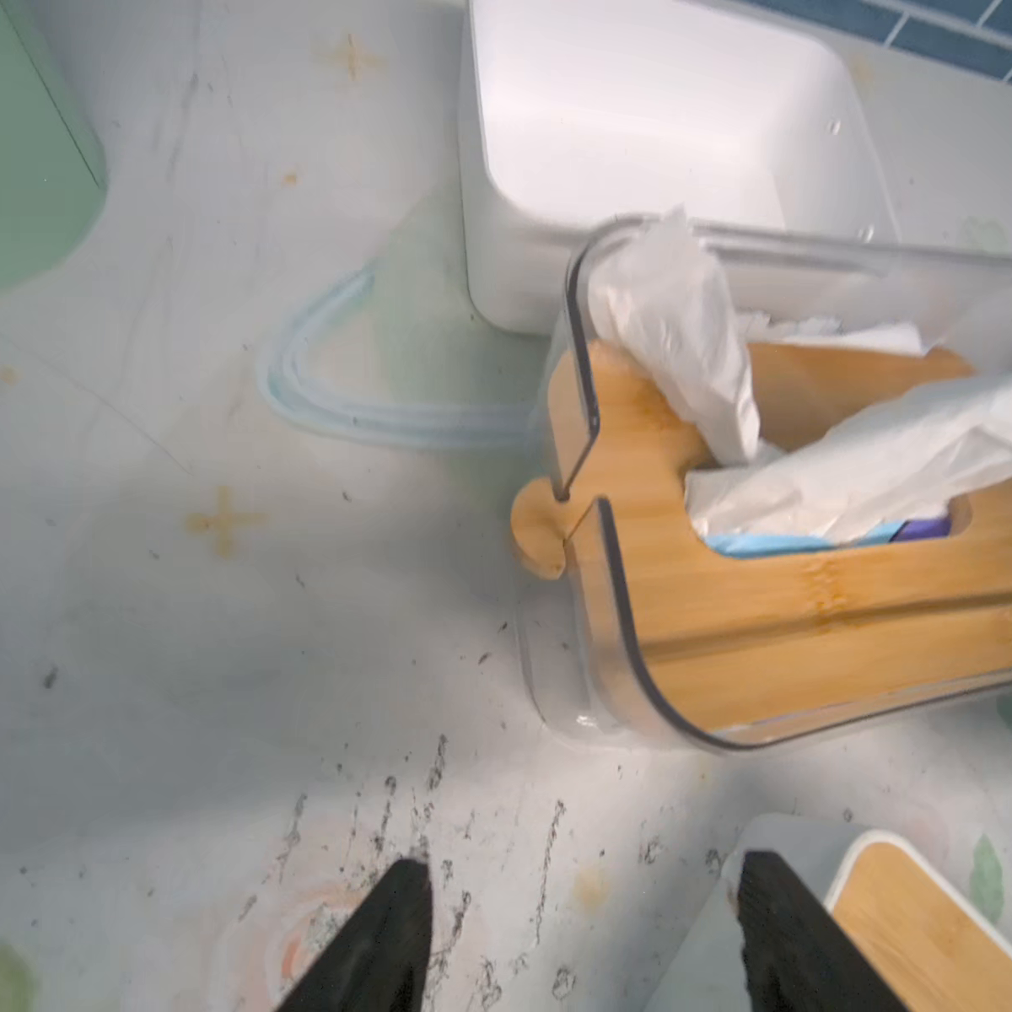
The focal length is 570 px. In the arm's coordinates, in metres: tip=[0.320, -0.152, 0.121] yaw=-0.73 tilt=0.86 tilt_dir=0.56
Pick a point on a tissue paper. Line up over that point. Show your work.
Tissue paper: pixel (933, 444)
Spot straight below the gripper: (488, 813)
Error right in the picture ≈ 0.079 m
Error up in the picture ≈ 0.078 m
Picture right, in the arm's axes = (cos(yaw), sin(yaw)) = (cos(-0.73), sin(-0.73)) = (0.745, -0.667)
Picture up, in the arm's axes = (-sin(yaw), cos(yaw)) = (0.667, 0.745)
Move = error right * picture right + error up * picture up = 0.079 * (0.745, -0.667) + 0.078 * (0.667, 0.745) = (0.111, 0.005) m
Goal = tip + move = (0.320, -0.152) + (0.111, 0.005) = (0.431, -0.147) m
Distance to move = sqrt(0.111^2 + 0.005^2) = 0.111 m
Lined up before moving (within 0.02 m)? 0.111 >= 0.02, so no
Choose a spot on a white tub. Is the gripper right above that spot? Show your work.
White tub: pixel (630, 107)
Spot straight below the gripper: (488, 813)
Error right in the picture ≈ 0.053 m
Error up in the picture ≈ 0.316 m
Picture right, in the arm's axes = (cos(yaw), sin(yaw)) = (cos(-0.73), sin(-0.73)) = (0.745, -0.667)
Picture up, in the arm's axes = (-sin(yaw), cos(yaw)) = (0.667, 0.745)
Move = error right * picture right + error up * picture up = 0.053 * (0.745, -0.667) + 0.316 * (0.667, 0.745) = (0.250, 0.200) m
Goal = tip + move = (0.320, -0.152) + (0.250, 0.200) = (0.570, 0.048) m
Distance to move = sqrt(0.250^2 + 0.200^2) = 0.320 m
Lined up (within 0.02 m)? 0.320 >= 0.02, so no
